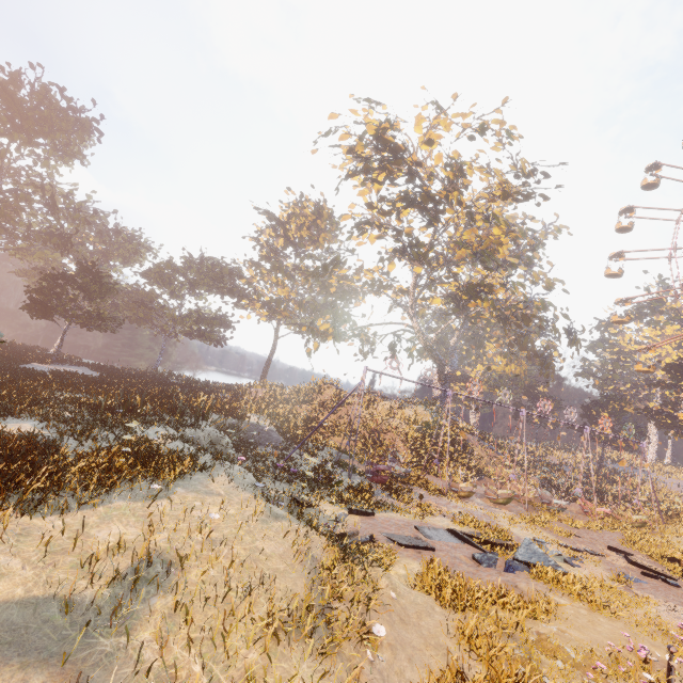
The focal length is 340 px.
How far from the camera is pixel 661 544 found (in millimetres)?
20984

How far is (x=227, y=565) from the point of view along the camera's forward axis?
6449 mm

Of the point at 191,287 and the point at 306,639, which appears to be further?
the point at 191,287

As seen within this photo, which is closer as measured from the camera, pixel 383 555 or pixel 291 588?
pixel 291 588

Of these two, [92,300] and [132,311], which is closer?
[92,300]

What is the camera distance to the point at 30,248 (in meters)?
39.3

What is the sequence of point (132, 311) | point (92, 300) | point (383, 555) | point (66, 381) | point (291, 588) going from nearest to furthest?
point (291, 588), point (383, 555), point (66, 381), point (92, 300), point (132, 311)

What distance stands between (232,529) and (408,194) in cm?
2304

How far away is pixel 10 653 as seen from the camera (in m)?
3.95

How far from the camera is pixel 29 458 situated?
26.3 feet

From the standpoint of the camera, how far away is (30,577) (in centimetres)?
496

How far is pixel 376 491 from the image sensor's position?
17.2 metres

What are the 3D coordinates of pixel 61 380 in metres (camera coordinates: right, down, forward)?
(-16.19, 2.25, 19.73)

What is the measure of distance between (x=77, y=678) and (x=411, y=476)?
21.1 meters

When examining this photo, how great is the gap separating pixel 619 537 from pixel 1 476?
28.3m

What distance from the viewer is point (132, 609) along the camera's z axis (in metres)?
4.70

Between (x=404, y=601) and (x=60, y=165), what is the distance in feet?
183

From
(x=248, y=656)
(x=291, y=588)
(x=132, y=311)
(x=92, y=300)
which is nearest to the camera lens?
(x=248, y=656)

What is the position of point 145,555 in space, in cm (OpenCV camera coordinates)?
(-350, 383, 611)

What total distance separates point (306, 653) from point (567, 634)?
262 inches

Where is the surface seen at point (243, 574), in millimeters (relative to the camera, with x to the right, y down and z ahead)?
(-1802, 4302, 6301)

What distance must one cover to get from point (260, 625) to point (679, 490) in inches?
2582

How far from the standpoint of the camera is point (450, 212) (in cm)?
2828
